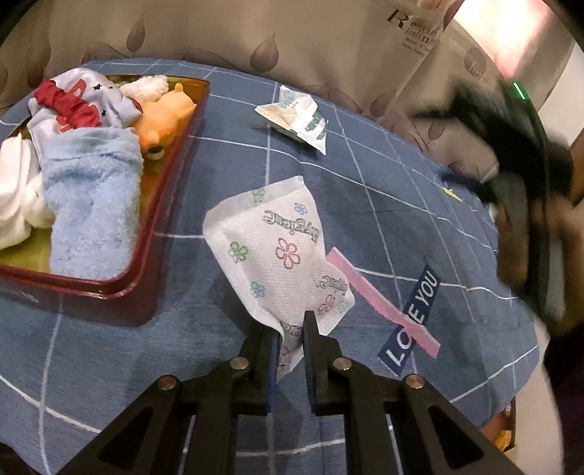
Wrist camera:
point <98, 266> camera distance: 77 millimetres.
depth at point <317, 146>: 250 millimetres.
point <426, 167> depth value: 456 millimetres.
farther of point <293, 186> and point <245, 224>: Point <293, 186>.
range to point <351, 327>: 144 millimetres.
